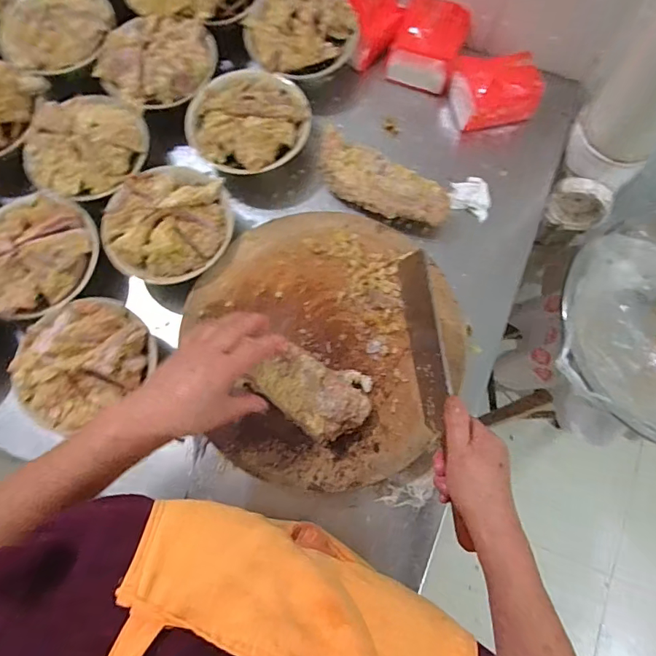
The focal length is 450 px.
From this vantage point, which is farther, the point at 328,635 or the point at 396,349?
the point at 396,349

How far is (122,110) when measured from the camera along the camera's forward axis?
63.8 centimetres

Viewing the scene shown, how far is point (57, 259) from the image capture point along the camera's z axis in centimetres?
55.2

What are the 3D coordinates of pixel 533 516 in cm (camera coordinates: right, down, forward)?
(61.2, 56.3, 132.6)

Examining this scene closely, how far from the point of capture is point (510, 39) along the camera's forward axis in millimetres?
706

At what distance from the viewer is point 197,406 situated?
387 mm

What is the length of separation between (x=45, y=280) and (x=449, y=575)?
1.942 feet

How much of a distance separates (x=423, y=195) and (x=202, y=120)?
1.030 ft

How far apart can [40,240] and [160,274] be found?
14.4 centimetres

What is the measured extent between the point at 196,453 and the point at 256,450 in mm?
88

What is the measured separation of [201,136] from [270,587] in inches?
22.41

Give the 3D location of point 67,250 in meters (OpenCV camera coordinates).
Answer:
(-0.319, -0.094, 0.560)

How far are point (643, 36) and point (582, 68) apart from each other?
15.9 cm

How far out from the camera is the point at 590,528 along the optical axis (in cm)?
121.8

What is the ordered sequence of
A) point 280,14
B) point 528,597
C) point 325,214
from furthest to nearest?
point 280,14 → point 325,214 → point 528,597

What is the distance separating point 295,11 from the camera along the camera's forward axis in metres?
0.665

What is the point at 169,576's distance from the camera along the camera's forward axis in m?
0.225

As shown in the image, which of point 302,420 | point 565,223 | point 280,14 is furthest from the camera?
point 565,223

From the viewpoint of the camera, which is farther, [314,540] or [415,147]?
[415,147]

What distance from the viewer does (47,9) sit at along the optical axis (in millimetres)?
688

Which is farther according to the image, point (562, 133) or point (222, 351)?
point (562, 133)

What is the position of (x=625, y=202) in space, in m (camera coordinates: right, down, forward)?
(0.533, -0.224, 0.827)

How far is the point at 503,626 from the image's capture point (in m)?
0.352
